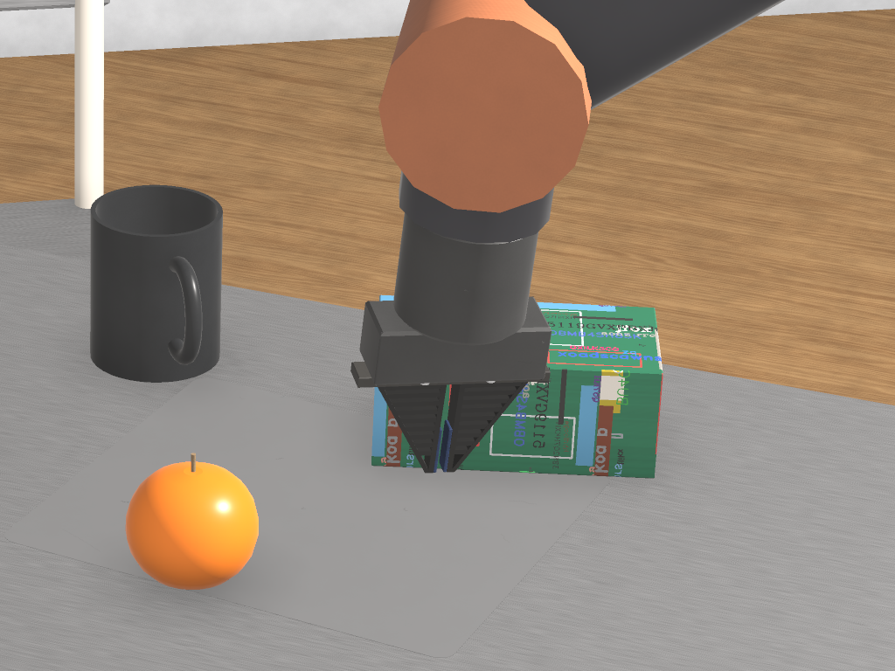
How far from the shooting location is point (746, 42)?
5.101 m

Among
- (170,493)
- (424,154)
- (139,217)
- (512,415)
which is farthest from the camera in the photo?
(139,217)

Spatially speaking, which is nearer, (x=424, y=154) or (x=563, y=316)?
(x=424, y=154)

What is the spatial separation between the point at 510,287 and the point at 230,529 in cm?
22.2

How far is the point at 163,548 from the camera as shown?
67.26 inches

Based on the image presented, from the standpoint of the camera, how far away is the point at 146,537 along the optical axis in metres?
1.713

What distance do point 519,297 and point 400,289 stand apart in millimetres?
58

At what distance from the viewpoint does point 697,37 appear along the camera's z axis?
1.528 metres

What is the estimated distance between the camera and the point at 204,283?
1.953 m

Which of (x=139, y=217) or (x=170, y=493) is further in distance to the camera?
(x=139, y=217)

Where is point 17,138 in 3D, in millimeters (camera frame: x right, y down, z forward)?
(-600, -275, 4601)

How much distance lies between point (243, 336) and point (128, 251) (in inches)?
4.95

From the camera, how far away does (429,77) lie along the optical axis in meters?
1.514

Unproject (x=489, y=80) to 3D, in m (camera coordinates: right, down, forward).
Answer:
(0.019, -0.117, 1.512)

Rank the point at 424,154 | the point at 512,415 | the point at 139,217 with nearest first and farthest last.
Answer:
1. the point at 424,154
2. the point at 512,415
3. the point at 139,217

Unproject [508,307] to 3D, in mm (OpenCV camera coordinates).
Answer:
(29, -13, 1602)

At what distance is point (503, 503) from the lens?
1847 mm

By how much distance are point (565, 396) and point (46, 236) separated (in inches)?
54.47

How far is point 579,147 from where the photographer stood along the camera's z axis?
1.522 m

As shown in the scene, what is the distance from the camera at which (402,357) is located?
5.308ft

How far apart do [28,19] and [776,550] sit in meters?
3.215

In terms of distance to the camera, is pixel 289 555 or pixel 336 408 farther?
pixel 336 408

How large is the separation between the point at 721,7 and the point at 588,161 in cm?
311.5
